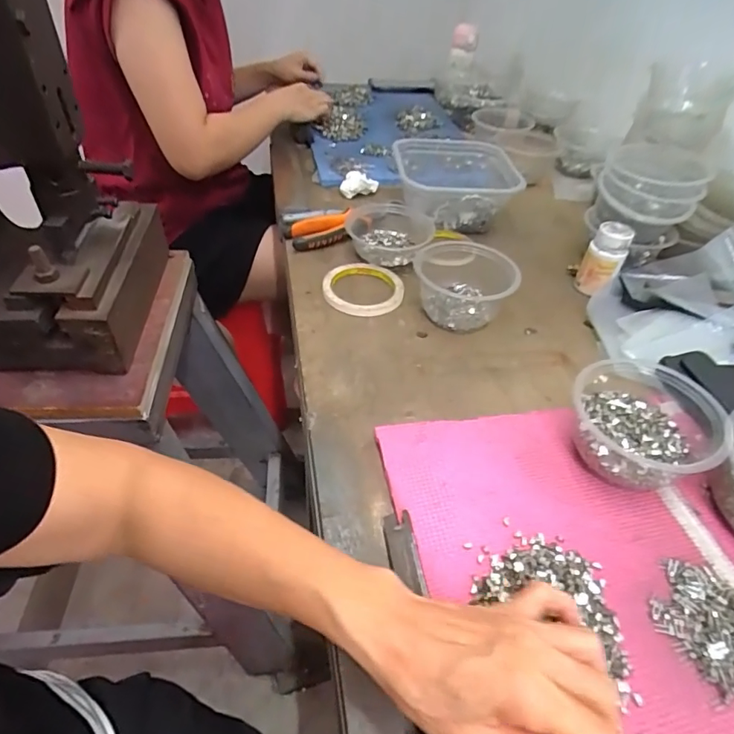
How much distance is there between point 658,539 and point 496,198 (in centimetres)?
46.7

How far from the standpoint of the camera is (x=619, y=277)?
606 mm

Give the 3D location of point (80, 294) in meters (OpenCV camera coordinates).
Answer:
(-0.278, -0.070, 0.473)

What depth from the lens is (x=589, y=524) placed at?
1.254 ft

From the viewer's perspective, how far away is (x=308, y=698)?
0.892 meters

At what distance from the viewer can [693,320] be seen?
572 mm

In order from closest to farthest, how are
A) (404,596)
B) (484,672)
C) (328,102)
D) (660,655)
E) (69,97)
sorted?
(484,672), (404,596), (660,655), (69,97), (328,102)

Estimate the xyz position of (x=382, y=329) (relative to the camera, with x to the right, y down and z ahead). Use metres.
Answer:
(0.018, -0.043, 0.554)

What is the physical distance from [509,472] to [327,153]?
0.687m

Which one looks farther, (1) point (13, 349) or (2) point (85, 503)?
(1) point (13, 349)

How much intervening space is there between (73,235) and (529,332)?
1.659ft

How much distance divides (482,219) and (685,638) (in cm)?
53.6

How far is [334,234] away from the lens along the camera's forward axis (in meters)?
0.648

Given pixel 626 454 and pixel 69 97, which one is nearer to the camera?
pixel 626 454

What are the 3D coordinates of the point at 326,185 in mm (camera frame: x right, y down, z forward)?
(-66, -294, 794)

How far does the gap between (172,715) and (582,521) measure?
38.8cm

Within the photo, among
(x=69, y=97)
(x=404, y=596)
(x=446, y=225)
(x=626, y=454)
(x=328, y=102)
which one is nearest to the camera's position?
(x=404, y=596)

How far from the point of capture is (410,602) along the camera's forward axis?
10.93 inches

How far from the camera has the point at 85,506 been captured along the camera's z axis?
0.954 ft

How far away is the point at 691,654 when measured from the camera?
1.041ft

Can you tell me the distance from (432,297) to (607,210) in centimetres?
25.7

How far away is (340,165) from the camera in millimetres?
806

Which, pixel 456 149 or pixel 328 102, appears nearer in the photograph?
pixel 456 149
